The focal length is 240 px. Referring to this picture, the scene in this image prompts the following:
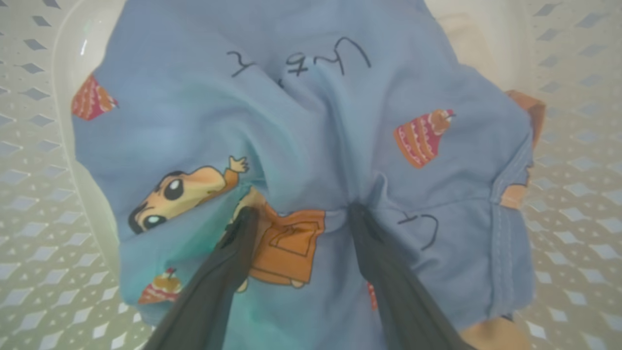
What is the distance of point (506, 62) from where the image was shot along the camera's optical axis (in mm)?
105

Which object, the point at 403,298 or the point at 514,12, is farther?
the point at 514,12

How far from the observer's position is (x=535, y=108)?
103mm

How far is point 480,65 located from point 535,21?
0.084ft

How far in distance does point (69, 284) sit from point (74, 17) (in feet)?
0.414

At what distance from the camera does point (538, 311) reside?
0.098 metres

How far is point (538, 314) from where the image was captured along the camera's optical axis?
0.320 feet

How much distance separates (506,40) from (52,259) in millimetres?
238

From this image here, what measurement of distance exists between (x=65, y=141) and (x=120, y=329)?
0.332 ft

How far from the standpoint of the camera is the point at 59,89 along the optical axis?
0.108 m

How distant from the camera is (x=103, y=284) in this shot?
4.84 inches

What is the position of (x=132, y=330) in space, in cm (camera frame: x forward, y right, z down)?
(12.2, -9.5, 8.7)

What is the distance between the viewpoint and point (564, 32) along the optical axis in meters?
0.088

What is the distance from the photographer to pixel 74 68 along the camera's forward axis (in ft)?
0.352

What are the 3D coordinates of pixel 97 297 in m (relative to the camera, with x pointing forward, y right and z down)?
(0.119, -0.111, 0.068)

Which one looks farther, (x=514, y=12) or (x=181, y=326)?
(x=514, y=12)

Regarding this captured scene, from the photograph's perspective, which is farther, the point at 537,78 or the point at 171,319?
the point at 537,78
